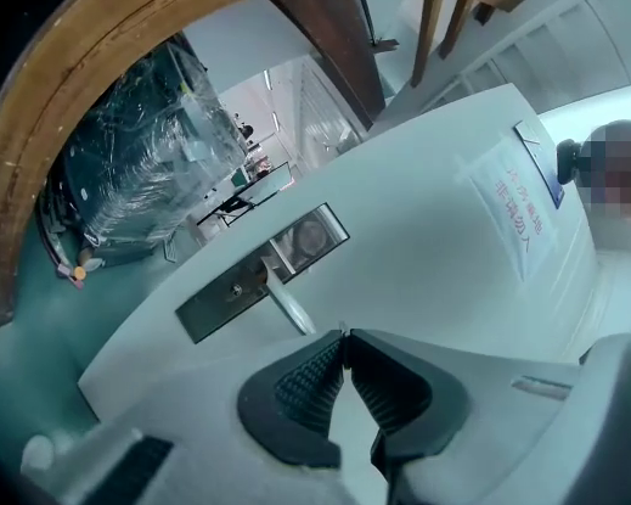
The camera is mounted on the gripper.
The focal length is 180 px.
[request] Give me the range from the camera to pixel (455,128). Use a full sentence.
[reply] Pixel (455,128) appears at a camera distance of 28.5 cm.
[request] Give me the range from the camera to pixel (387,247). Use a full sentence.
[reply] Pixel (387,247) appears at a camera distance of 28.8 cm.
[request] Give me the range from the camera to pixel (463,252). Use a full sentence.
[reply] Pixel (463,252) appears at a camera distance of 28.0 cm.
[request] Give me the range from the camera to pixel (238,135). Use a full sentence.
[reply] Pixel (238,135) appears at a camera distance of 74.4 cm.
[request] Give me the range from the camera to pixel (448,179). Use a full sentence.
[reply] Pixel (448,179) appears at a camera distance of 28.4 cm.
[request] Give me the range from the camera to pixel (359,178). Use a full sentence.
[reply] Pixel (359,178) appears at a camera distance of 29.1 cm.
